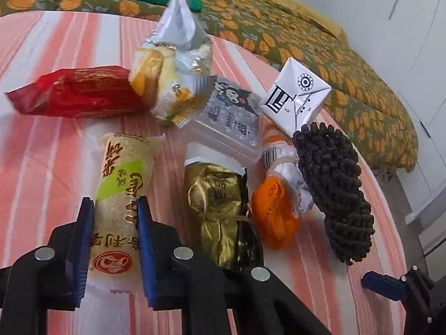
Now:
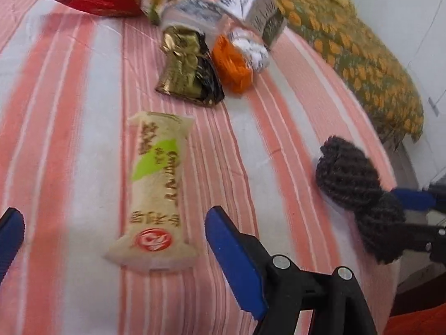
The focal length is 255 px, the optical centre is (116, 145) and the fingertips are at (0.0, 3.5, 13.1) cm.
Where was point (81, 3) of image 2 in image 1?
[60, 108]
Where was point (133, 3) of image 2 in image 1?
[138, 100]
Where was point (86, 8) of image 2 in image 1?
[68, 112]
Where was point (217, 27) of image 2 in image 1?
[257, 148]
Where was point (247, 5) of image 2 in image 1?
[303, 115]
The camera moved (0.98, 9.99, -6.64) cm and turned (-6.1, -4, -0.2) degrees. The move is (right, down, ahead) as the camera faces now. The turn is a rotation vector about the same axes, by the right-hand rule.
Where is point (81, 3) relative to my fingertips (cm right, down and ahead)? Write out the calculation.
In image 1: (60, 108)
Lens distortion: too large to triangulate
Depth by eye ~ 22.1 cm
Right of the camera ~ -3.4 cm
Down from the camera ~ -14.0 cm
From the fingertips = (right, down, depth) - fingertips = (-3.4, -14.0, 22.1) - (0.0, 3.5, 13.1) = (-3.4, -17.5, 9.0) cm
Between the fingers? no
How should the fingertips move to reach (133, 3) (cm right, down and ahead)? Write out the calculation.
In image 1: (138, 100)
Lens distortion: too large to triangulate
Depth by eye ~ 24.4 cm
Right of the camera ~ 1.9 cm
Down from the camera ~ -15.3 cm
From the fingertips = (right, down, depth) - fingertips = (1.9, -15.3, 24.4) - (0.0, 3.5, 13.1) = (1.9, -18.8, 11.3) cm
Between the fingers? no
